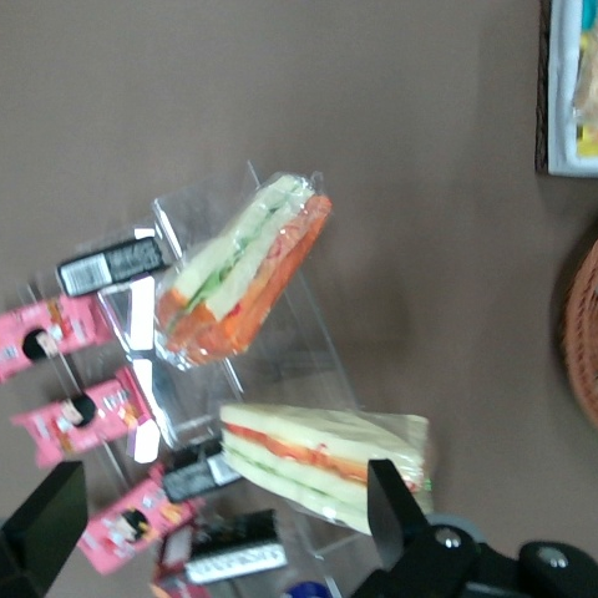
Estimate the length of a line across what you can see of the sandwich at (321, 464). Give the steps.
True size ≈ 6.3 cm
Endpoints: (317, 513), (326, 410)
Apparent size = √((326 − 317)² + (513 − 410)²) = 103 px
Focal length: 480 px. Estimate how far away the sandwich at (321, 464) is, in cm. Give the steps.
Depth = focal length × true size / apparent size = 480 × 6.3 / 103 = 29.4 cm
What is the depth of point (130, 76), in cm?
47.1
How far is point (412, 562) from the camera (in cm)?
8.8
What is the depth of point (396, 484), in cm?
11.9
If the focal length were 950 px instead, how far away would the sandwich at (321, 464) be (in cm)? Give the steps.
Depth = focal length × true size / apparent size = 950 × 6.3 / 103 = 58.1 cm
